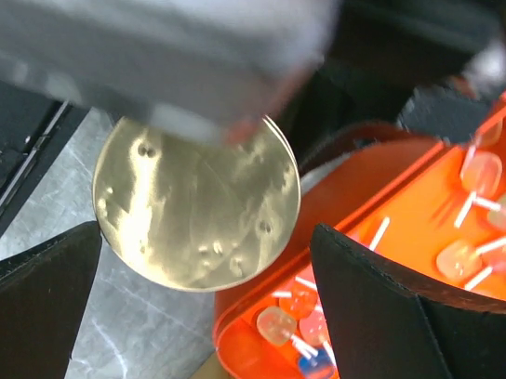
Relative to the gripper, how far over to the left or right is the orange tray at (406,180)?

right by 8.7 cm

Would moving the gripper 0.99 cm in its pointing direction leave it still before the orange tray? Reply YES or NO.

YES

